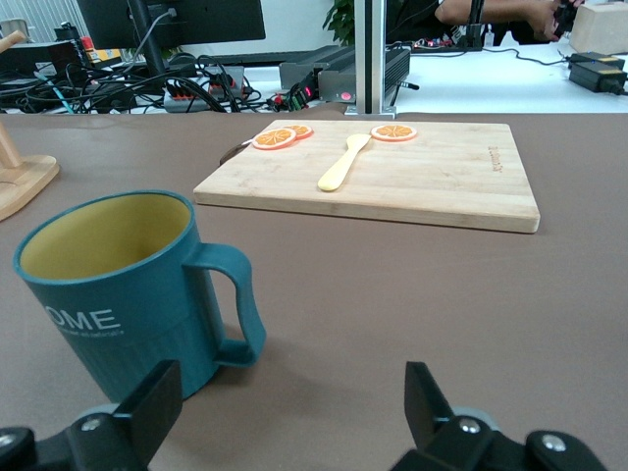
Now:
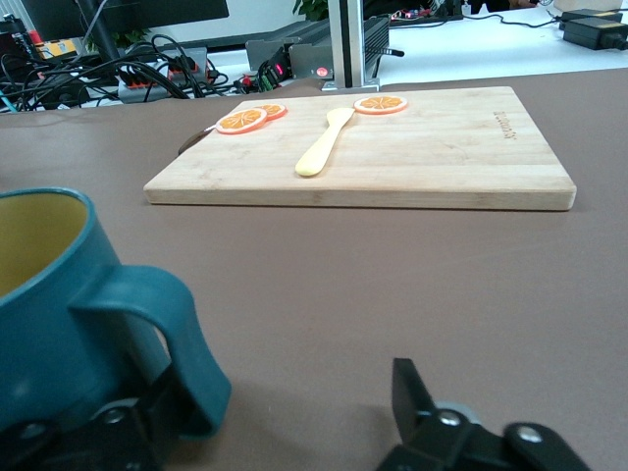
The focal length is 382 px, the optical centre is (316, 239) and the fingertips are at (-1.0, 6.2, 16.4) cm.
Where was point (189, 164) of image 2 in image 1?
[230, 173]
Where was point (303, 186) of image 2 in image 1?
[323, 199]
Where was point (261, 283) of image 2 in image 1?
[286, 271]
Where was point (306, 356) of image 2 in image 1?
[318, 325]
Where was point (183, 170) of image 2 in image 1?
[225, 178]
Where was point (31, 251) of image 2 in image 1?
[138, 234]
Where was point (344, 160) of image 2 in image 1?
[358, 179]
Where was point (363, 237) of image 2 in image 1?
[368, 243]
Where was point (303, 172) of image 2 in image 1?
[324, 187]
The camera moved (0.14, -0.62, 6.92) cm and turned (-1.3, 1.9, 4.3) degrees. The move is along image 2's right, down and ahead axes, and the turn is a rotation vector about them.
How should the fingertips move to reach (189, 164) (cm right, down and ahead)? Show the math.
Match in image 1: (230, 173)
Lens distortion: small
Without the rotation = (230, 173) rotated by (1.3, -1.9, -4.3) degrees = (211, 171)
Shift in x = 211 - 189 = 22 px
Pixels from centre = 211 - 316 = -105 px
Depth = (focal length * move right - pixels from centre * move ahead) / shift = (382 * 0.14 - (-105) * 6.92) / 22 = (53.48 - (-726.6)) / 22 = 780.08 / 22 = 35.5 cm
Right of the camera = (x - centre x) * depth / focal length = (189 - 316) * 35.5 / 382 = -11.8 cm
Down from the camera = (y - centre y) * depth / focal length = (164 - 239) * 35.5 / 382 = -7.0 cm
Offset = (right, down, depth) - fingertips = (-11.8, -7.0, 35.5) - (-1.0, 6.2, 16.4) = (-10.8, -13.2, 19.1) cm
Is that point where the fingertips would close? no
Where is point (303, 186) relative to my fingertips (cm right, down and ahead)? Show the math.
Match in image 1: (323, 199)
Lens distortion: small
Without the rotation = (323, 199) rotated by (1.3, -1.9, -4.3) degrees = (307, 190)
Shift in x = 307 - 303 = 4 px, too small to triangulate
Depth ~ 29.0 cm
Right of the camera = (x - centre x) * depth / focal length = (303 - 316) * 29.0 / 382 = -1.0 cm
Down from the camera = (y - centre y) * depth / focal length = (186 - 239) * 29.0 / 382 = -4.0 cm
Offset = (right, down, depth) - fingertips = (-1.0, -4.0, 29.0) - (-1.0, 6.2, 16.4) = (0.0, -10.2, 12.6) cm
Is that point where the fingertips would close? no
